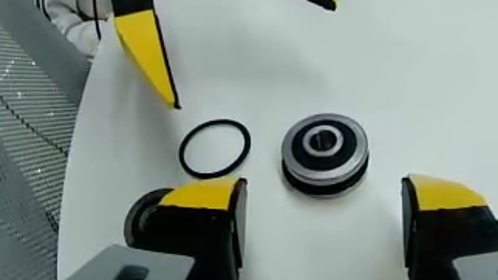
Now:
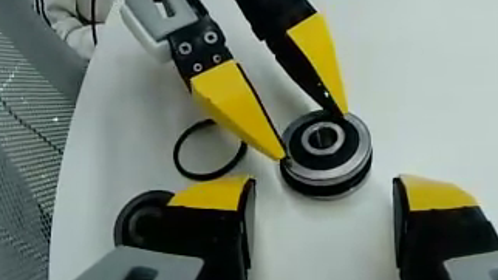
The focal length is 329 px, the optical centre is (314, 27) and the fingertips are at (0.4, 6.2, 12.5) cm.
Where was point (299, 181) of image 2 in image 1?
[300, 181]
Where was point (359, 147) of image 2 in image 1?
[356, 150]
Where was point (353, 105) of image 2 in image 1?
[351, 110]
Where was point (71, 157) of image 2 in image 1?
[78, 156]
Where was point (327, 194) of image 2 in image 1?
[325, 193]
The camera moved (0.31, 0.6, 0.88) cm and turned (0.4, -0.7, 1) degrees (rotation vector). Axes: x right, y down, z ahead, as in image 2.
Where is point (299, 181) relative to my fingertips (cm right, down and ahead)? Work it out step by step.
Same point in image 1: (300, 181)
Lens distortion: too large to triangulate
Depth ≈ 13.3 cm
Right of the camera ≈ -0.7 cm
Down from the camera ≈ 6.8 cm
From the fingertips = (right, down, depth) − fingertips = (-0.7, 6.8, 13.3) − (0.4, 6.2, 12.5) = (-1.1, 0.6, 0.8) cm
If I closed now, would that point be between the fingertips? maybe
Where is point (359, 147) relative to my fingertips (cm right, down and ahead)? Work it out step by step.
Same point in image 1: (356, 150)
Lens distortion: small
Corrected for the turn = (356, 150) rotated by (-0.4, 0.7, -1) degrees = (362, 152)
Disparity in y = 152 − 147 = 5 px, too small to triangulate
Depth ≈ 13.8 cm
Right of the camera ≈ 2.0 cm
Down from the camera ≈ 5.4 cm
From the fingertips = (right, down, depth) − fingertips = (2.0, 5.4, 13.8) − (0.4, 6.2, 12.5) = (1.6, -0.8, 1.3) cm
If I closed now, would that point be between the fingertips? maybe
